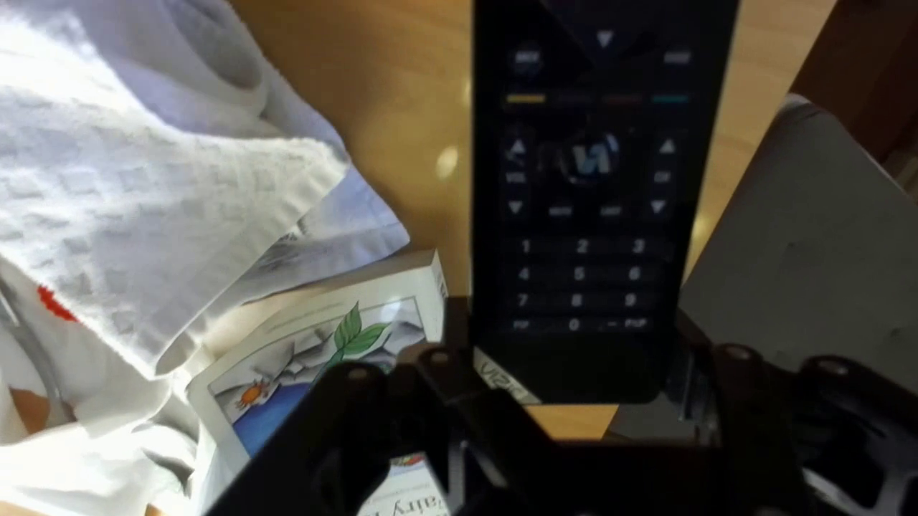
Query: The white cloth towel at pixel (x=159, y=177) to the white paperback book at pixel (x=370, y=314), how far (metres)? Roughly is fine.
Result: 0.11 m.
